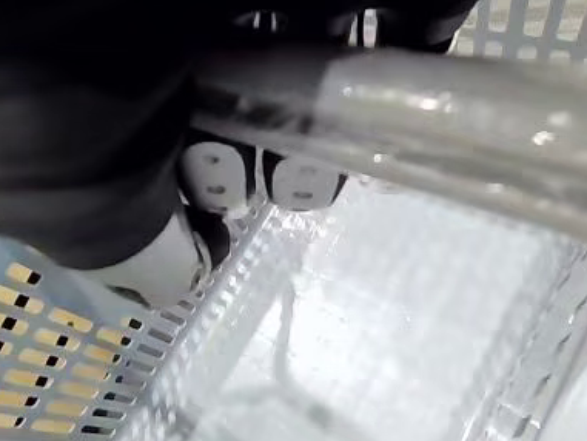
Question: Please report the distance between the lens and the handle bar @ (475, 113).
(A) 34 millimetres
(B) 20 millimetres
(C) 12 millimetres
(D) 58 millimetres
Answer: (D) 58 millimetres

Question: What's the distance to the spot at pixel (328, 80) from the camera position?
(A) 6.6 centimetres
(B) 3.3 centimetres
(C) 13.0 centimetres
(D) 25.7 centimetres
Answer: (A) 6.6 centimetres

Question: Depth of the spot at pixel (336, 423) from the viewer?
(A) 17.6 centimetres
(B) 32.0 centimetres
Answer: (B) 32.0 centimetres

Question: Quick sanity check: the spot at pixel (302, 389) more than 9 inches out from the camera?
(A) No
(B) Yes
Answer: (B) Yes

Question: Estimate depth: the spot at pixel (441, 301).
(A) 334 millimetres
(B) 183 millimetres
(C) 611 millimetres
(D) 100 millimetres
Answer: (A) 334 millimetres

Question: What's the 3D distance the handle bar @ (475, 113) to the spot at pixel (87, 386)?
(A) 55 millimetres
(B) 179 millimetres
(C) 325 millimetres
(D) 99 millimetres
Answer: (C) 325 millimetres

